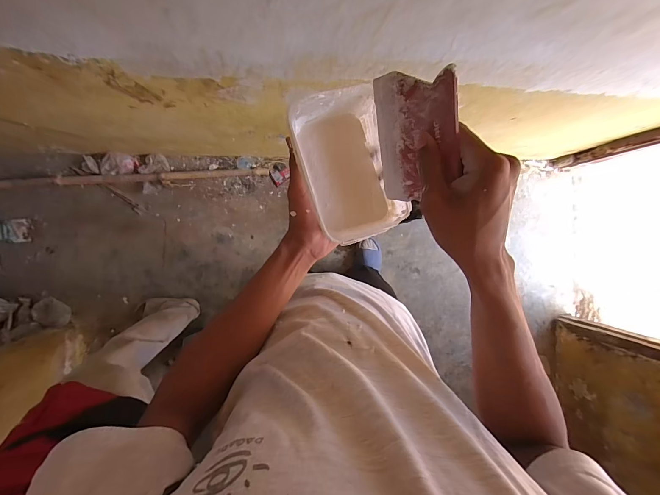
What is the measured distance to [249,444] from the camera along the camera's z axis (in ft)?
0.733

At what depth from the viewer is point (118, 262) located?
4.290ft

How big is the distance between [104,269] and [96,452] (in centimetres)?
127.0

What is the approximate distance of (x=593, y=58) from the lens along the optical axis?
2.161 feet

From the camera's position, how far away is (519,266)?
159.9 cm

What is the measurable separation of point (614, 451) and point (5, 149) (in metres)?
2.658

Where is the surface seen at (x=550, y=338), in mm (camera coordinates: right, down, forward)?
(1093, 451, 1560)

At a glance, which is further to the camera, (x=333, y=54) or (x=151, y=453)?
(x=333, y=54)

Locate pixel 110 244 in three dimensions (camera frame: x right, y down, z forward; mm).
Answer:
(-907, -11, 1300)

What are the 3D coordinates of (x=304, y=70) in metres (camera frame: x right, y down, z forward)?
(-0.057, -0.393, 0.700)

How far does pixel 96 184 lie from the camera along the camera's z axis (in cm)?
126.1

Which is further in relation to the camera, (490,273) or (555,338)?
(555,338)

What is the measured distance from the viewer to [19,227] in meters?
1.255

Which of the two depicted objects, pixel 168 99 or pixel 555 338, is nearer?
pixel 168 99

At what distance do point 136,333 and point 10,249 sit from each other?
0.773m

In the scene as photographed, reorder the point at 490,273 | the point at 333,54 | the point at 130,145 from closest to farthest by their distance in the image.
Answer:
the point at 490,273, the point at 333,54, the point at 130,145

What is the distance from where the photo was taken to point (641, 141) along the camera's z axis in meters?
1.157

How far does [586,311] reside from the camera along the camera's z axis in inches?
63.46

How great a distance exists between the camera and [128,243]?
4.334 feet

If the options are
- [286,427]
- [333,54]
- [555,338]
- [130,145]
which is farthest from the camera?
[555,338]

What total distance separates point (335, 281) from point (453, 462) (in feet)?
0.980

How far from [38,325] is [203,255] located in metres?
0.678

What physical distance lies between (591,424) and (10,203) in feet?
8.606
